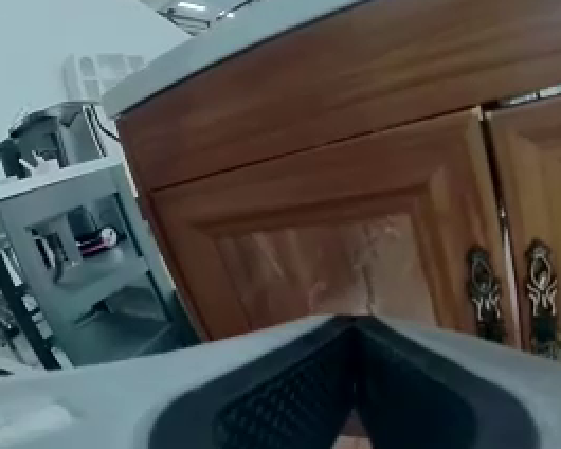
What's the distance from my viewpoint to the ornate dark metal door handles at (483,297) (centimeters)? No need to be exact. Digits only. 17
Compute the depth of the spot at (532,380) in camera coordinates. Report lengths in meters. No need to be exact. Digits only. 0.06
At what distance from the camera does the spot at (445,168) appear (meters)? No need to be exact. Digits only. 0.16
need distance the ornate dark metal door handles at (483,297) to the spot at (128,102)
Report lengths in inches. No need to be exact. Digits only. 12
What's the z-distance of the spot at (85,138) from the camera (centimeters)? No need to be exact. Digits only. 233
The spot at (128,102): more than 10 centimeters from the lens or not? Yes.
